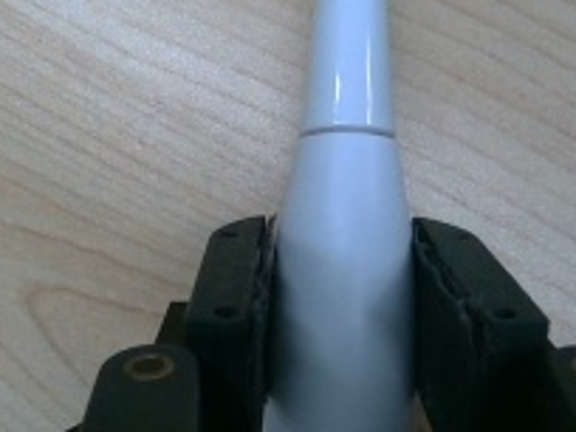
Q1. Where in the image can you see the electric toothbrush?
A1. x=340, y=314

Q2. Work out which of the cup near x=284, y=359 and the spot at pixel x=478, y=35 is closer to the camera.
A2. can't see any cup

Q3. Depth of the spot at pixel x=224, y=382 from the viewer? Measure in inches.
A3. 2.8

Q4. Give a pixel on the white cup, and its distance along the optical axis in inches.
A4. no white cup in view

